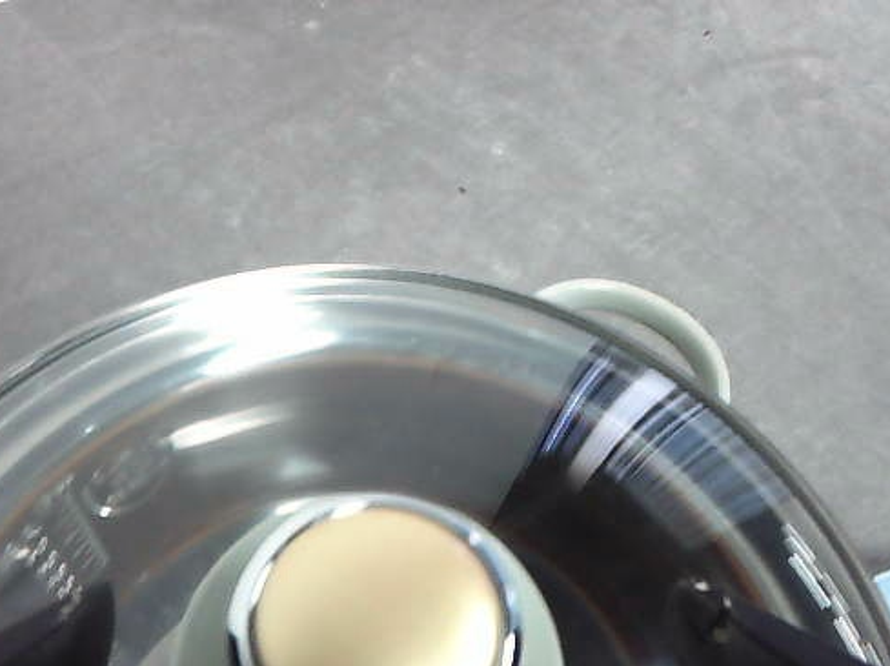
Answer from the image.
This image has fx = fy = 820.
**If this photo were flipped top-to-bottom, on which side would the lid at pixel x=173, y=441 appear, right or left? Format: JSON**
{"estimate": "left"}

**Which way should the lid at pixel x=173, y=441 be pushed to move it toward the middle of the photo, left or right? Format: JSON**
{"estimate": "right"}

